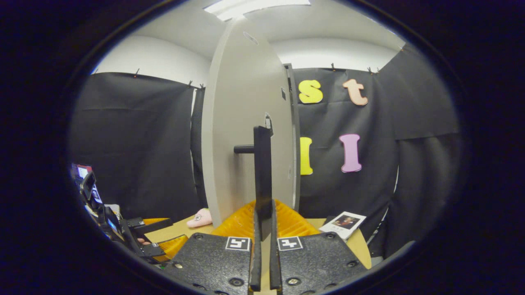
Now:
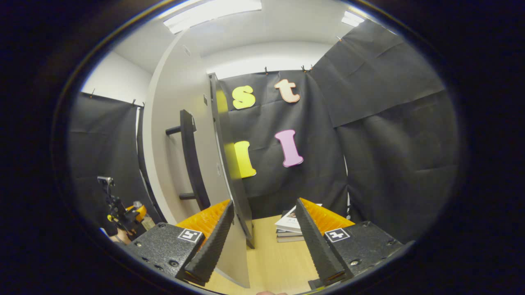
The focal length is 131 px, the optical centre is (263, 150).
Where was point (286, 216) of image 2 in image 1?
[331, 223]
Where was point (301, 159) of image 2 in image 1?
[359, 166]
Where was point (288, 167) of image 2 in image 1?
[345, 172]
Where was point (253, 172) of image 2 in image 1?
[310, 171]
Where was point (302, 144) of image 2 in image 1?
[363, 152]
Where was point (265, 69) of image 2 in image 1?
[332, 65]
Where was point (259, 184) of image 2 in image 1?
[314, 184]
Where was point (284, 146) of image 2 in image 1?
[347, 150]
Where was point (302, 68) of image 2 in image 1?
[369, 70]
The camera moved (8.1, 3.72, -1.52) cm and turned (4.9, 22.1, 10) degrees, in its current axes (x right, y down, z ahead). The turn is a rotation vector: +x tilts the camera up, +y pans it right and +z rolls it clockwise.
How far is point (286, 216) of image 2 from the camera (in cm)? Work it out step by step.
In image 1: (331, 223)
Lens distortion: too large to triangulate
Depth ≈ 63.6 cm
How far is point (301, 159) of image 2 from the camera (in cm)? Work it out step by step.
In image 1: (359, 166)
Lens distortion: too large to triangulate
Depth ≈ 91.6 cm
